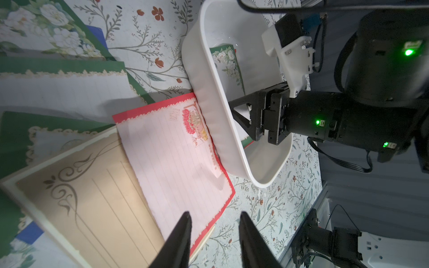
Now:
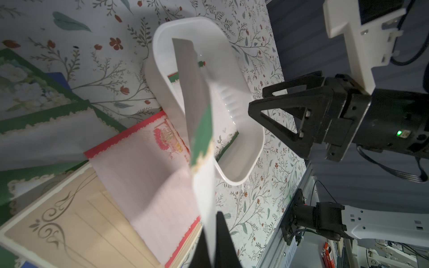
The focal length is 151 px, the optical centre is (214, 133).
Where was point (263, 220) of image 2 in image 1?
[275, 234]
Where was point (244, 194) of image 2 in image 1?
[260, 202]
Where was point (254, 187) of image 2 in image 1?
[270, 196]
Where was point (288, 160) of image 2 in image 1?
[306, 176]
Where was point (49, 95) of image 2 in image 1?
[86, 48]
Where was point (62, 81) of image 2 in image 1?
[101, 37]
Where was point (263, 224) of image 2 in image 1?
[274, 239]
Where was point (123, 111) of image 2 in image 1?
[154, 84]
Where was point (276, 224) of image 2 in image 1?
[287, 242]
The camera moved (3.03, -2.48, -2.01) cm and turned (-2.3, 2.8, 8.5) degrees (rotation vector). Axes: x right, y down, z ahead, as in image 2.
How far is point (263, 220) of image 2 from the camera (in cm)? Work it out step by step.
Same point in image 1: (275, 234)
Lens distortion: small, but non-square pixels can throw off triangulation
Depth by eye: about 39.1 cm
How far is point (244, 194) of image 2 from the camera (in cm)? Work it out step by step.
Same point in image 1: (260, 202)
Lens distortion: small
With the camera's turn undone = (260, 202) rotated by (2.3, -2.8, -8.5) degrees = (260, 187)
Disparity in x = 260 - 244 = 16 px
Pixels from centre = 260 - 214 = 46 px
Depth = (focal length * move right - pixels from centre * move ahead) / disparity = (151 * 3.03 - 46 * (-2.01)) / 16 = (457.53 - (-92.46)) / 16 = 549.99 / 16 = 34.4 cm
